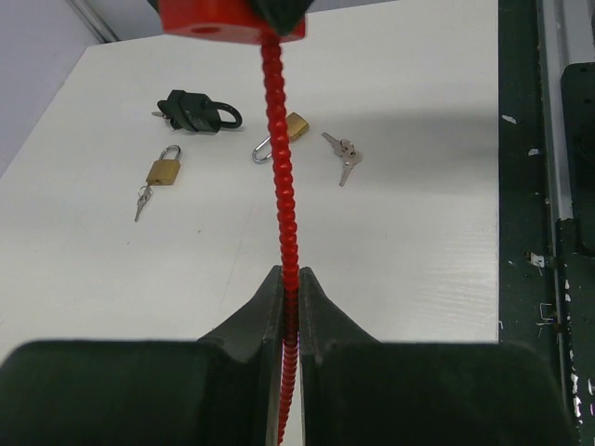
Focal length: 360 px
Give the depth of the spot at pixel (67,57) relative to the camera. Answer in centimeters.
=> 65.4
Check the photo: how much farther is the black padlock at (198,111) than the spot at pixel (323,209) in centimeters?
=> 6.8
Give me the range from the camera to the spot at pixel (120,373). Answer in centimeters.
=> 3.2
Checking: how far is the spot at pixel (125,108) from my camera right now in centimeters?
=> 55.4
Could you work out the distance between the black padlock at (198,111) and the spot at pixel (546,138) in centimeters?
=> 37.2
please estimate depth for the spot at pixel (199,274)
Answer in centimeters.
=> 37.3
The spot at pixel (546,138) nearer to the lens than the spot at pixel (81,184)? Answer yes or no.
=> Yes
